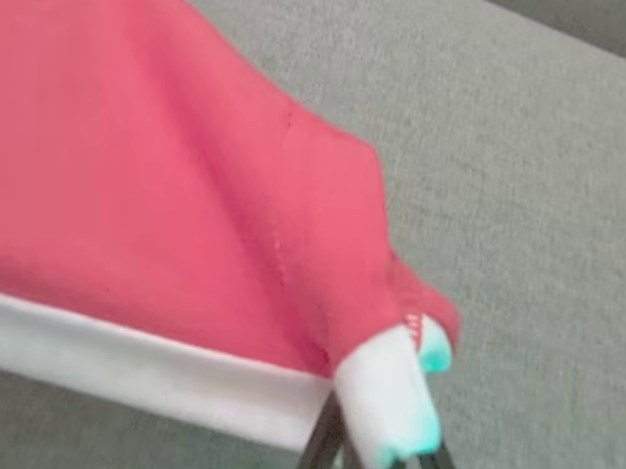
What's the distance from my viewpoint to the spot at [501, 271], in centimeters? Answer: approx. 22.5 centimeters
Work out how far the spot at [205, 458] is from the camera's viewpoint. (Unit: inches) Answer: approx. 6.7 inches
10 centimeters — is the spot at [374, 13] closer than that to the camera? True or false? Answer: false
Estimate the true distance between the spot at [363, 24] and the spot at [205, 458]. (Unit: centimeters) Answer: approx. 19.0 centimeters
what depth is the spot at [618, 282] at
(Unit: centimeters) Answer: approx. 23.4 centimeters
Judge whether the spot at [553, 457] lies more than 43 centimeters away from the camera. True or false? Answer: false
